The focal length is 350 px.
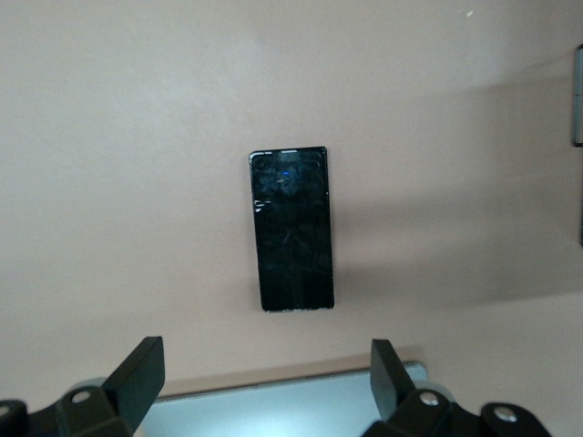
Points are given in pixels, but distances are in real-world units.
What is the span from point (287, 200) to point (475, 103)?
7.79 inches

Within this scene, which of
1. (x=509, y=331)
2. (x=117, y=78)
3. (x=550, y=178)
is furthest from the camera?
(x=509, y=331)

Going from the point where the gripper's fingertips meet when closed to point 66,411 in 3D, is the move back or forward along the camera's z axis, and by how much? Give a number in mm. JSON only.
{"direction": "back", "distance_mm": 64}

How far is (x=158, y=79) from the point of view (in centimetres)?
31.5

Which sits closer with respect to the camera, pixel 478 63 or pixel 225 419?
pixel 478 63

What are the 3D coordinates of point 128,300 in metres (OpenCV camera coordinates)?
(-0.165, 0.081, 0.351)

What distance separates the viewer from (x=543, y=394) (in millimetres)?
386

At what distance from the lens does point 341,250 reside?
350mm

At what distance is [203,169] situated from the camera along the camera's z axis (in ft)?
1.083

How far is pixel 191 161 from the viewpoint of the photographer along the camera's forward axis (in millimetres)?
328

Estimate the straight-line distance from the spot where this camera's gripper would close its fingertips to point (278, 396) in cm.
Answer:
24.2

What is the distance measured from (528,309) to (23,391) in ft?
1.760

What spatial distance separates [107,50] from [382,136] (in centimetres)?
25.8

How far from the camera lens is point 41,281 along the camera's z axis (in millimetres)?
345

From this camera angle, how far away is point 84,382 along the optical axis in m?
0.366

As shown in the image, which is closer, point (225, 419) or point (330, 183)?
point (330, 183)

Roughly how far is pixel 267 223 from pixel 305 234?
0.123ft

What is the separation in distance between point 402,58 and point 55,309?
0.414m

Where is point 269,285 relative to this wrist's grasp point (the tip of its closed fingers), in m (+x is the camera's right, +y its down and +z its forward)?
(-0.013, 0.004, 0.179)

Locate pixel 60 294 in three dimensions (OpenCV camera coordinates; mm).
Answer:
(-232, 74, 348)

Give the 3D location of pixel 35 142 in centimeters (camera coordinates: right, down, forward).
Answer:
(-23.8, -7.1, 32.1)

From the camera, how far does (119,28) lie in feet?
1.005

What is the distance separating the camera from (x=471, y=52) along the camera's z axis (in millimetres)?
319

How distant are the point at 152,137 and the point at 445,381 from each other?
15.40 inches

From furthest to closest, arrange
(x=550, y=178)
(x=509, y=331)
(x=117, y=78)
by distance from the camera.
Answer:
(x=509, y=331)
(x=550, y=178)
(x=117, y=78)

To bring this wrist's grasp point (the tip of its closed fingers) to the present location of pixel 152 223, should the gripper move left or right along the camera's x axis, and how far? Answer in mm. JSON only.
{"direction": "left", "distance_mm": 125}

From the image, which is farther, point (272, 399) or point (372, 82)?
point (272, 399)
